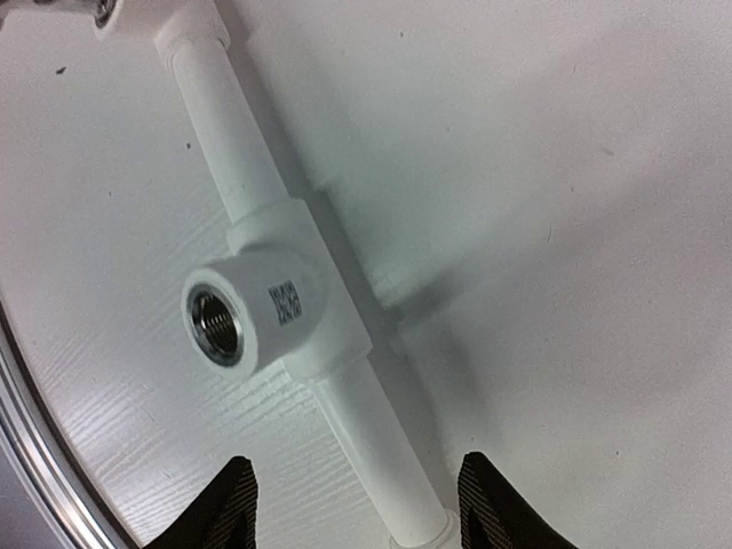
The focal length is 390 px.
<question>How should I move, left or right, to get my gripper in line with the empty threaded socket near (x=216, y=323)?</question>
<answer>Left, I think.</answer>
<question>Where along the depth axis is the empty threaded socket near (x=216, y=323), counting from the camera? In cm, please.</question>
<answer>That's 11.4 cm.</answer>
